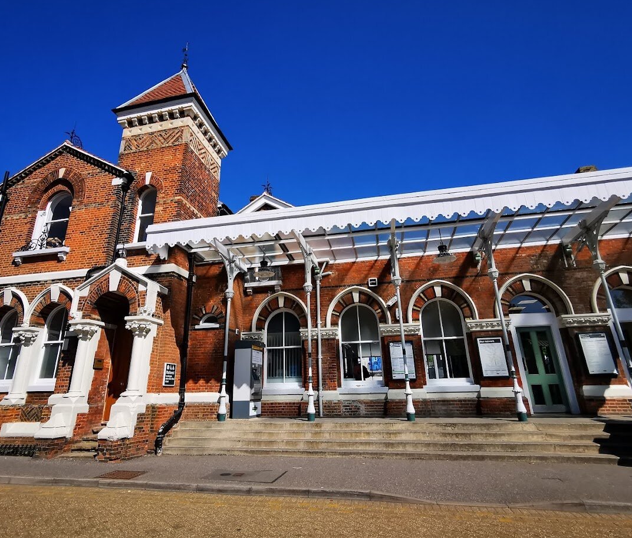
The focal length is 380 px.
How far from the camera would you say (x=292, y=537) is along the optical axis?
4030mm

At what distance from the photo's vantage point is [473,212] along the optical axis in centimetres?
896

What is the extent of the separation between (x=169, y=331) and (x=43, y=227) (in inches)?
249

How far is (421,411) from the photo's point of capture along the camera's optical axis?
1098 cm

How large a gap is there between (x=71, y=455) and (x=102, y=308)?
145 inches

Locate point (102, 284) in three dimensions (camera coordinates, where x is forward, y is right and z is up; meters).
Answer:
(10.14, -5.76, -0.40)

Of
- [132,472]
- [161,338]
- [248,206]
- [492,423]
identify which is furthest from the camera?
[248,206]

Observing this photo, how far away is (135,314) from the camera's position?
976cm

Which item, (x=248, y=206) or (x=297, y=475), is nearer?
(x=297, y=475)

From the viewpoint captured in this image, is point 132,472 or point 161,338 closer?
point 132,472

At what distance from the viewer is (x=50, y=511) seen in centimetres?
491

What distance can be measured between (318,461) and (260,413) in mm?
4427

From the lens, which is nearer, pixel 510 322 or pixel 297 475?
pixel 297 475

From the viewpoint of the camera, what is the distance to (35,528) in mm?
4324

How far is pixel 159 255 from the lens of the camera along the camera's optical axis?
1128cm

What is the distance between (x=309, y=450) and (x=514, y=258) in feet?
26.6

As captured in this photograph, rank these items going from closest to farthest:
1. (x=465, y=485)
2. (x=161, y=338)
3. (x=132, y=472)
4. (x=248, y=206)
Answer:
1. (x=465, y=485)
2. (x=132, y=472)
3. (x=161, y=338)
4. (x=248, y=206)

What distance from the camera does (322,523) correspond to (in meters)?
4.43

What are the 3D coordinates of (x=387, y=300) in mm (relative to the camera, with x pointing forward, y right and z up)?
(12029, 2185, -967)

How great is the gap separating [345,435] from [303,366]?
3.55 metres

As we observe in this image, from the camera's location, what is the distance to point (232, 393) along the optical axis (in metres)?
11.1

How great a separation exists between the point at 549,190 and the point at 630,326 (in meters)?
5.59

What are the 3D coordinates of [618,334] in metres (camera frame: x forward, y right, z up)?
(9.23, 7.00, -1.50)
